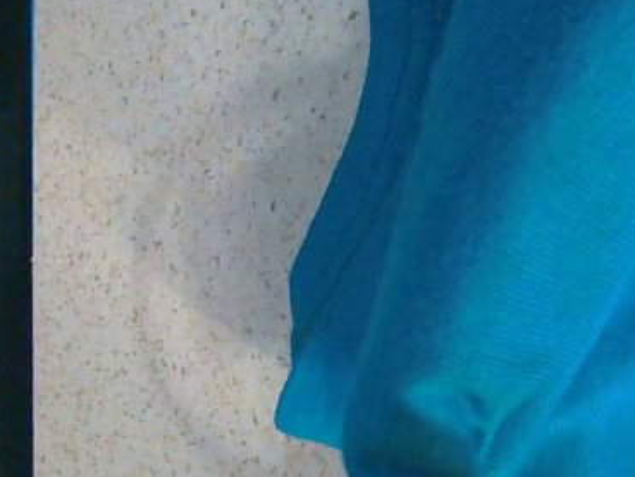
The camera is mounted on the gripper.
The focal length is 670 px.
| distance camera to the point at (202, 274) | 27.8 centimetres |
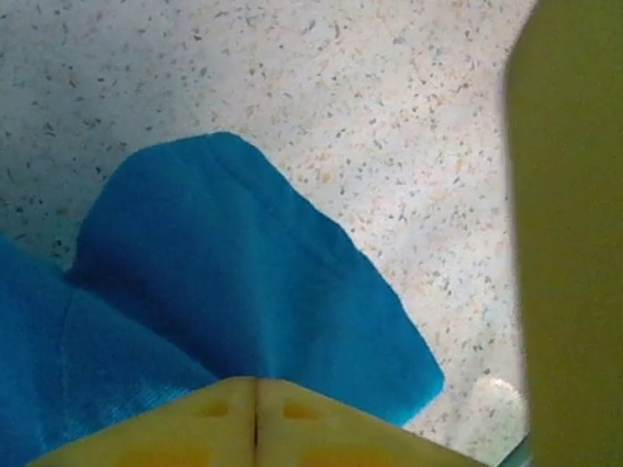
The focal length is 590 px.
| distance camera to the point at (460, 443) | 31.4 centimetres |
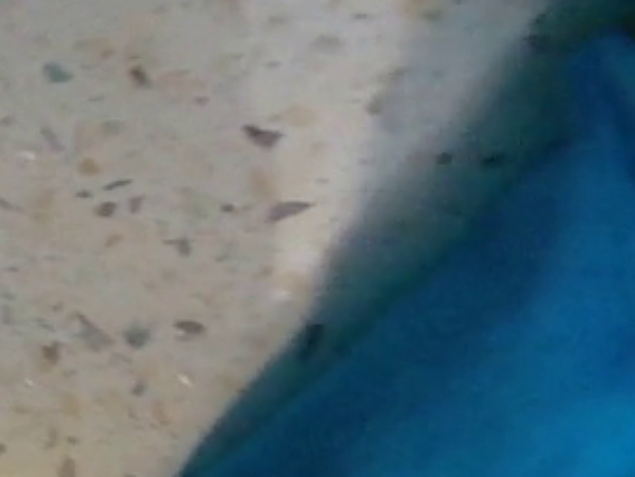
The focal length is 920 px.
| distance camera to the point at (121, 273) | 8.2 centimetres |
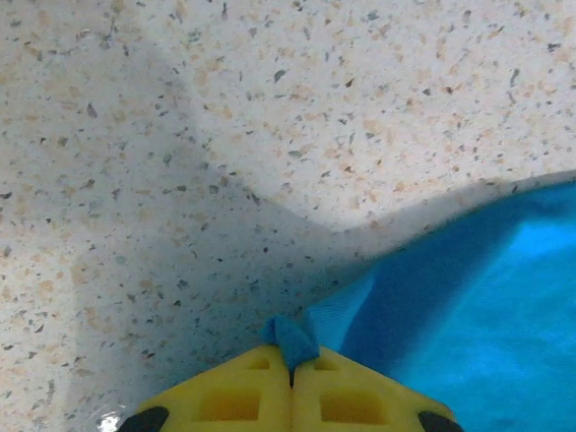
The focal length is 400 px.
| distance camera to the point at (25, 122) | 11.5 centimetres |
